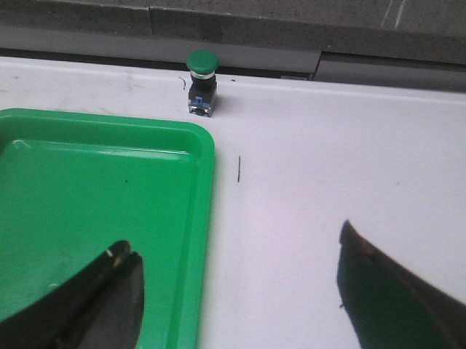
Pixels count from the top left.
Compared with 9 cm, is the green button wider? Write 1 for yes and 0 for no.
0
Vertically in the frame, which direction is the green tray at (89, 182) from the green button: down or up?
down
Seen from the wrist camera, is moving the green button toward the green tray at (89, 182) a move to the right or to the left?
left
